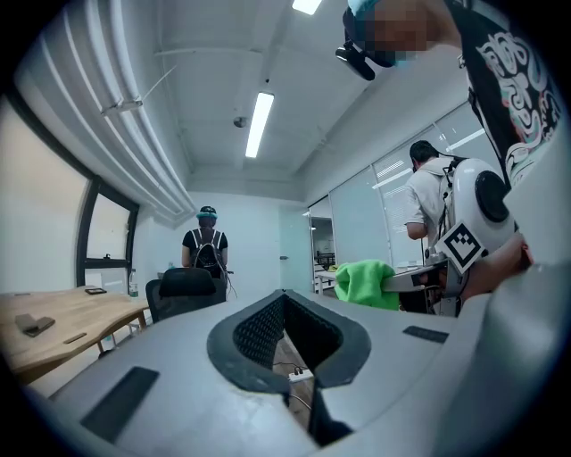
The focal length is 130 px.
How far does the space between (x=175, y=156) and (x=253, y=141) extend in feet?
4.82

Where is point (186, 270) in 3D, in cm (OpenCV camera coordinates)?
(-60.0, 27.3, 71.8)

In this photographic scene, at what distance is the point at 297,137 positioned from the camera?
2.51 metres

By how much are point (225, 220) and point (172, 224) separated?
1.13 metres

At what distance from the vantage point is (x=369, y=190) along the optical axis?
182.7 centimetres

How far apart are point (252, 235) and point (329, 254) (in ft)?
6.78

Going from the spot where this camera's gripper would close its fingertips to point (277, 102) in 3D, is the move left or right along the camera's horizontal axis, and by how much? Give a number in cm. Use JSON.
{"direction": "left", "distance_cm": 9.3}

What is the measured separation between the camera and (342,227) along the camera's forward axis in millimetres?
2391

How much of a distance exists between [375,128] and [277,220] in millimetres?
2633

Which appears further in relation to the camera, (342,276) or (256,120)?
(256,120)

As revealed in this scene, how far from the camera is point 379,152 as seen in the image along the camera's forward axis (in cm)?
161.5

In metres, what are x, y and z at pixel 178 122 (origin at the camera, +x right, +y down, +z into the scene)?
(-1.790, -1.783, 1.623)

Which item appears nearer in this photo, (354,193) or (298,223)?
(354,193)

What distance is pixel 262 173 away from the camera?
3.32m

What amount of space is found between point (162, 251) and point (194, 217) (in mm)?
944

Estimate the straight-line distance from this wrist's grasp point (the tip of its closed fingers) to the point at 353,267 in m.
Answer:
0.15

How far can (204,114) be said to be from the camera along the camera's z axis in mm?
1676

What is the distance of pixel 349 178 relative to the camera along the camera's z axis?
220.2 cm

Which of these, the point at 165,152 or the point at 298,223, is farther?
the point at 298,223

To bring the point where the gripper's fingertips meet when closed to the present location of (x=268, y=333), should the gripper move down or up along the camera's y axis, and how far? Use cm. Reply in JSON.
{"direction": "down", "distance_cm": 2.0}

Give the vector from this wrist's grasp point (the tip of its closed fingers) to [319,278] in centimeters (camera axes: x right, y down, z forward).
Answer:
(57.1, 76.5, 190.4)

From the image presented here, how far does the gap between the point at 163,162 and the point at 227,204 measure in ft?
5.98

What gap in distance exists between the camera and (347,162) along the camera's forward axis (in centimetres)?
222.9

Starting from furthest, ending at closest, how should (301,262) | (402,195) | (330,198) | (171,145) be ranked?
(301,262), (330,198), (171,145), (402,195)

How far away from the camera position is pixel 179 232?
94.42 inches

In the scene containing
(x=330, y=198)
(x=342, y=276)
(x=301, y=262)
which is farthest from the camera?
(x=301, y=262)

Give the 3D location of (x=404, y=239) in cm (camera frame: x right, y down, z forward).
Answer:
(149.8, 16.5, 133.3)
